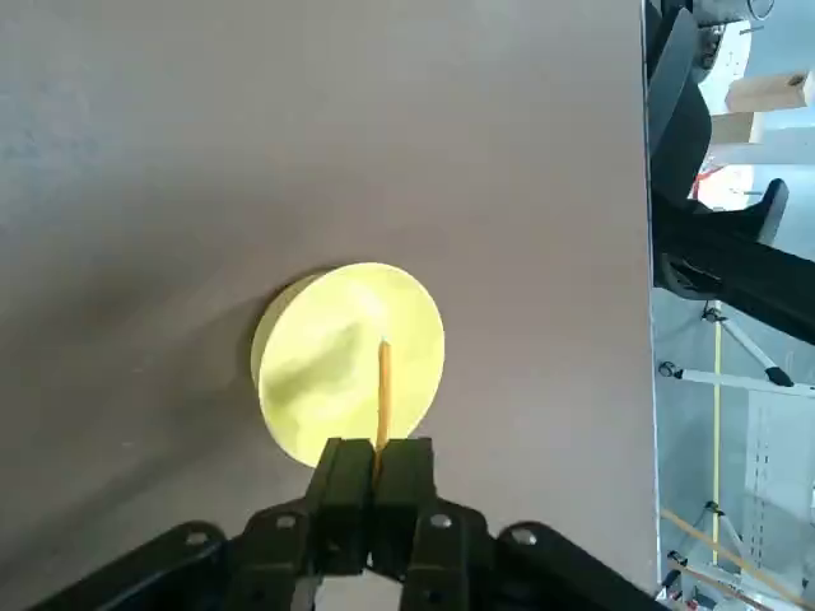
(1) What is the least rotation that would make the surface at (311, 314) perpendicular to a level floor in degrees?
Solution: Roughly 75 deg.
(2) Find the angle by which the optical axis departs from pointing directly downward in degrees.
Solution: Roughly 39 deg.
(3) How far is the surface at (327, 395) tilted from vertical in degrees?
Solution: Roughly 78 deg.
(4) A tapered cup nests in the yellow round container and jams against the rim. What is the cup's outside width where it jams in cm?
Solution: Roughly 10.9 centimetres.
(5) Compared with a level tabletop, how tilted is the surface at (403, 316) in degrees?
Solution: Roughly 70 deg.
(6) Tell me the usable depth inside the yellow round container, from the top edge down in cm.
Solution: Roughly 4.2 centimetres.
